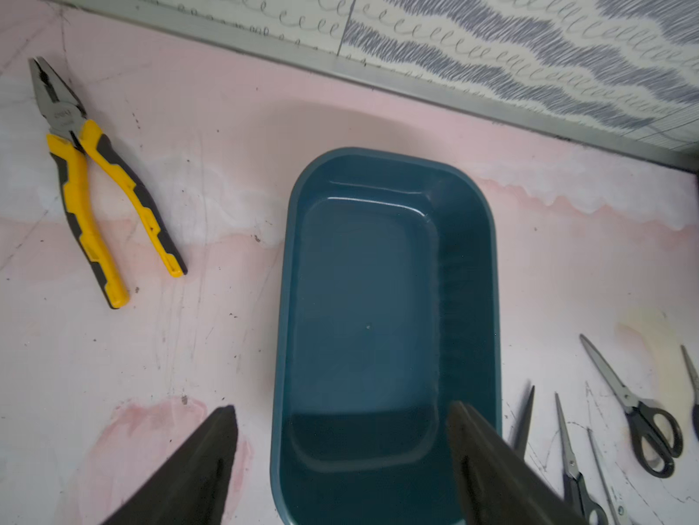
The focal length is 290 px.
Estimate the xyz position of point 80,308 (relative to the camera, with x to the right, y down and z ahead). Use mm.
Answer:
(-191, 30, 204)

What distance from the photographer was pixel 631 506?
32.7cm

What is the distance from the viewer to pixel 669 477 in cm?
33.1

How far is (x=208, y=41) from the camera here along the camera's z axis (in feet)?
0.825

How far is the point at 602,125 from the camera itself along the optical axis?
14.72 inches

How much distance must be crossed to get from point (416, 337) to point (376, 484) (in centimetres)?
11.4

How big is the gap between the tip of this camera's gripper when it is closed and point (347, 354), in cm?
15.9

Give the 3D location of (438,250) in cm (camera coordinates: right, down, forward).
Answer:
(8.6, -1.1, 28.7)

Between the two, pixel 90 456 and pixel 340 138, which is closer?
pixel 90 456

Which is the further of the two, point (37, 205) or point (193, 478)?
point (37, 205)

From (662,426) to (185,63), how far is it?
611 mm

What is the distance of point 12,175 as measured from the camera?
0.199 m

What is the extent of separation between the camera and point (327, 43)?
0.941ft

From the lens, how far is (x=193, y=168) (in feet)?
0.768

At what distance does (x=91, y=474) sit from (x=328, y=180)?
0.843 feet

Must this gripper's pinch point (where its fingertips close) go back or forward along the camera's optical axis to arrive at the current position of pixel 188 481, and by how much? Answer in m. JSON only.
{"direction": "back", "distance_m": 0.029}

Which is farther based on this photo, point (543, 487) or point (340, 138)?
point (340, 138)

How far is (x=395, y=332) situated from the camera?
0.879ft

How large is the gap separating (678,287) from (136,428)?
0.603 m

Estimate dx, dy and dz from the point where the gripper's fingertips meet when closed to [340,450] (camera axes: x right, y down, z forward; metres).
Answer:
(-0.006, 0.095, 0.147)

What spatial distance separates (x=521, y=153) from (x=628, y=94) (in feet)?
0.430

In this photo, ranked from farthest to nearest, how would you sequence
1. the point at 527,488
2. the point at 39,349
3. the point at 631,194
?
the point at 631,194, the point at 39,349, the point at 527,488

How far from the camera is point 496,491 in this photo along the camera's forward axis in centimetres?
7.2

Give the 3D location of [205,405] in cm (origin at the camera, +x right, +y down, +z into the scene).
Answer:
(-10.9, 10.0, 22.1)

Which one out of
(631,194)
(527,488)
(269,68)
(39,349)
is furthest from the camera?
(631,194)

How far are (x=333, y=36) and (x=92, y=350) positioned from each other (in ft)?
1.054

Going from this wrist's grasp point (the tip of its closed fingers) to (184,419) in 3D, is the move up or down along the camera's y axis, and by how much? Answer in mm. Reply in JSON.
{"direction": "down", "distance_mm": 60}
